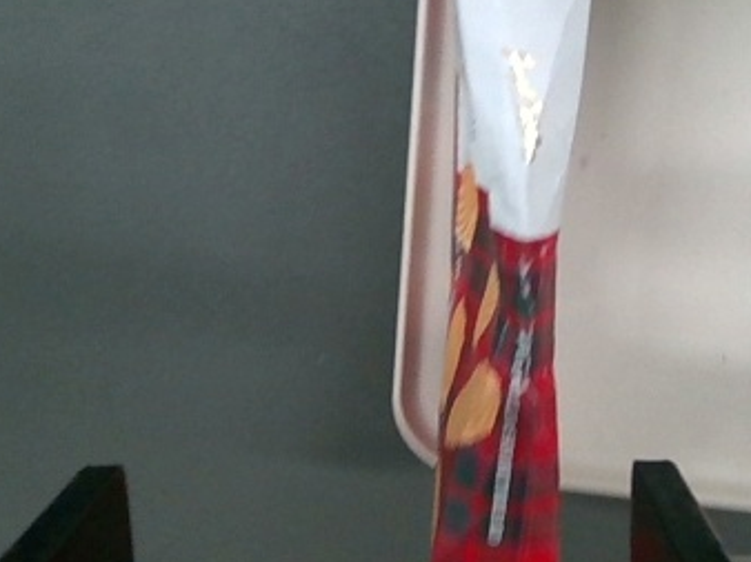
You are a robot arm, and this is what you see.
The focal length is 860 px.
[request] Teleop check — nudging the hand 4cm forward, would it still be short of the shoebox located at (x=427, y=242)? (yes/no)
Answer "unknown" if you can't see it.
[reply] unknown
